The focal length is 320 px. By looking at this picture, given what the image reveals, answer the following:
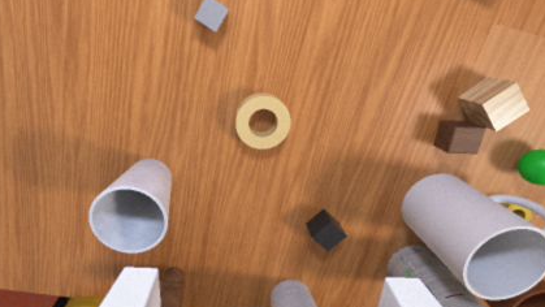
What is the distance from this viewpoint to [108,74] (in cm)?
31.7

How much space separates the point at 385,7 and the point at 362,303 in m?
0.397

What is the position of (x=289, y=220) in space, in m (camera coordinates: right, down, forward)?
(0.019, 0.086, 0.414)

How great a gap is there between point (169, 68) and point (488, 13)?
341 mm

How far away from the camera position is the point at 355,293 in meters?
0.474

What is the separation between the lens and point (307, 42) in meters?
0.337

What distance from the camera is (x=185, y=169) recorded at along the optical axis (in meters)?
0.369

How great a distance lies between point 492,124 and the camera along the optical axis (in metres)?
0.361

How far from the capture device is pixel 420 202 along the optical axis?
1.302 feet

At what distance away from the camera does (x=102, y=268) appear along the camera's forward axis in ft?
1.320

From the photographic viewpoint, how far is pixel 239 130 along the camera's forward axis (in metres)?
0.342

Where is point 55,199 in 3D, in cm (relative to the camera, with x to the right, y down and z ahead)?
(-26.6, 5.7, 35.9)
